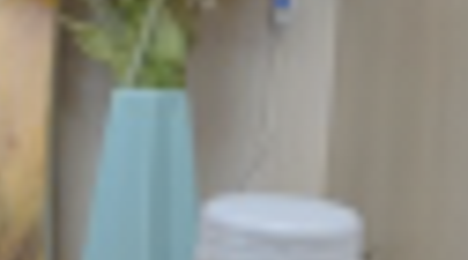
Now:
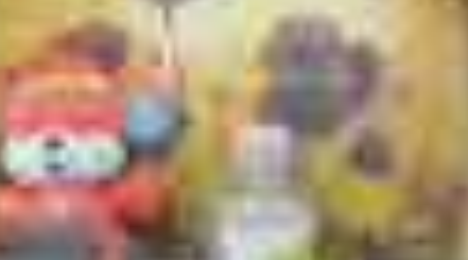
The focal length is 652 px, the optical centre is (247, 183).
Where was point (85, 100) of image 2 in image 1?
out of view
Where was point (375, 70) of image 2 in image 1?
out of view
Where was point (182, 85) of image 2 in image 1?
out of view
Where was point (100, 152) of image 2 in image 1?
out of view
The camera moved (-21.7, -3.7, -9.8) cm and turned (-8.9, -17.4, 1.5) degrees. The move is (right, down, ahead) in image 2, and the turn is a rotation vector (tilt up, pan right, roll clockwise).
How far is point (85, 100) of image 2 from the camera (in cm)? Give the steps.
Same point in image 1: out of view, so can't triangulate
Depth ≈ 55.7 cm
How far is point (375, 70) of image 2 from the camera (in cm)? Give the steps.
Same point in image 1: out of view, so can't triangulate
Depth ≈ 59.9 cm
